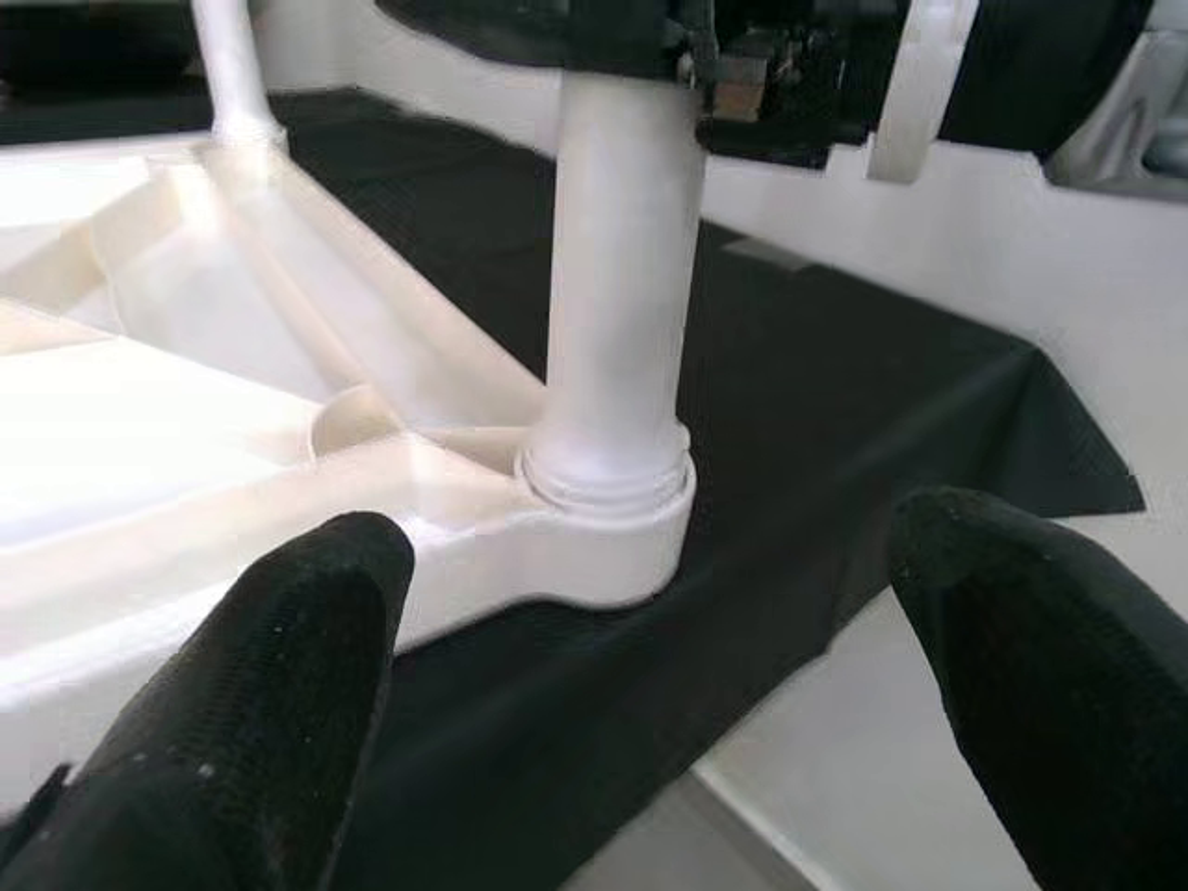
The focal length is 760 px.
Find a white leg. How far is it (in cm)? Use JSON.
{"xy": [607, 446], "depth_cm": 21.6}
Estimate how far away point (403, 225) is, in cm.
51.3
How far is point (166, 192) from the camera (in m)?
0.450
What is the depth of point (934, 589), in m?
0.089
